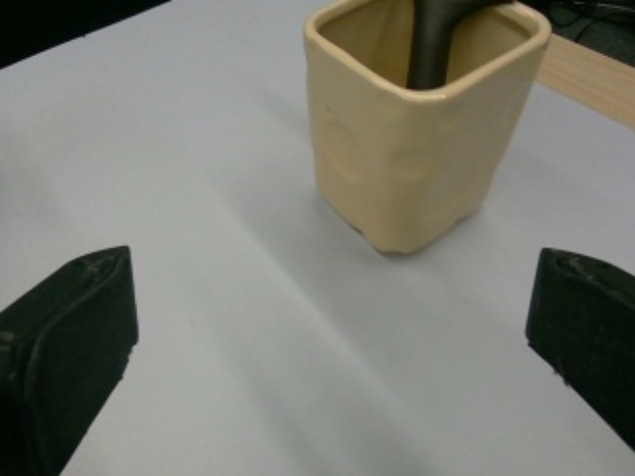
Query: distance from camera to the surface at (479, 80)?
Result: 16.1 centimeters
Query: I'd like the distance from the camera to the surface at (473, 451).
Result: 18.6 centimeters
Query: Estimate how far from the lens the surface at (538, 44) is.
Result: 17.1 centimeters
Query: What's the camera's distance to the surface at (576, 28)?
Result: 154.2 centimeters
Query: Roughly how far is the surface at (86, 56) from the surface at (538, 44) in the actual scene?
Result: 38.4 centimeters
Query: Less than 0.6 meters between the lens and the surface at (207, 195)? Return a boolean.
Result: True
